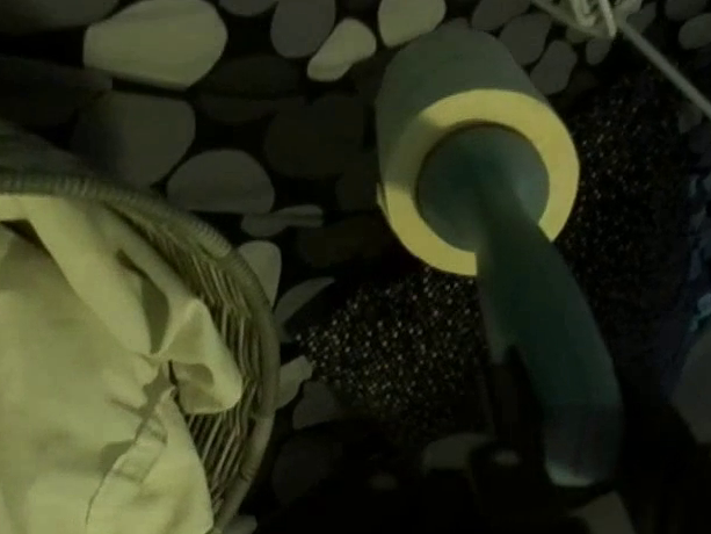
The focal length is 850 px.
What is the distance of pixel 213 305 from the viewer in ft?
1.378

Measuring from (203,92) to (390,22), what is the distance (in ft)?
0.505

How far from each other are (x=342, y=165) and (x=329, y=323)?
144mm

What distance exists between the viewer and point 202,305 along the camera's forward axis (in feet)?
1.300

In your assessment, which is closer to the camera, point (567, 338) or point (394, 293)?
point (567, 338)

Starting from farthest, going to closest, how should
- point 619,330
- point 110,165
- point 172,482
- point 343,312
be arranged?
point 619,330, point 343,312, point 110,165, point 172,482

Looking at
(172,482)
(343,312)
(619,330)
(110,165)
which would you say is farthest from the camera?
(619,330)

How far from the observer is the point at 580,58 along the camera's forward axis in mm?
799

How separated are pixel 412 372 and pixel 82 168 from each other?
1.723ft

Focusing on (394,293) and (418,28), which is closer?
(418,28)

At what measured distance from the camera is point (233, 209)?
68.4cm

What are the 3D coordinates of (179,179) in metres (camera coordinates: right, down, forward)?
(-0.129, -0.064, 0.641)

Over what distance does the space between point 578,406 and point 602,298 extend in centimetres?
73.7

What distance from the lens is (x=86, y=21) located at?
1.751ft

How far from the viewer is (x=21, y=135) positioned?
1.174ft

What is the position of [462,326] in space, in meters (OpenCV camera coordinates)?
(0.101, 0.057, 0.797)

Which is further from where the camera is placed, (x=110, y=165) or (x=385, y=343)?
(x=385, y=343)

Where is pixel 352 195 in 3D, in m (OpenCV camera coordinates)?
(-0.002, -0.061, 0.747)

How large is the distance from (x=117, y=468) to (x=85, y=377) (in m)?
0.047

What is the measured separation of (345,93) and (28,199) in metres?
0.366

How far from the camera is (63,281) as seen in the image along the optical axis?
1.279ft

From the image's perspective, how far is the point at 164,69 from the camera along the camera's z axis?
58.0 cm

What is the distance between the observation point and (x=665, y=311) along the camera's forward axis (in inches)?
36.61
